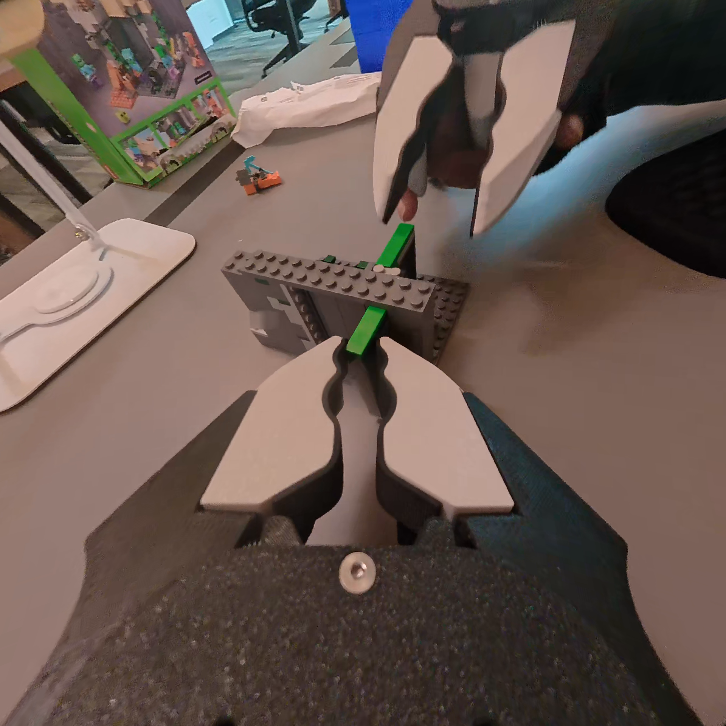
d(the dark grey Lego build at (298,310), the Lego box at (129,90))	0.45m.
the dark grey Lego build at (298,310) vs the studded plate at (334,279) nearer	The studded plate.
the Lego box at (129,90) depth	0.37m.
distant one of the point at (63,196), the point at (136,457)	The point at (63,196).
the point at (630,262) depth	0.21m.
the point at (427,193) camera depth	0.30m.
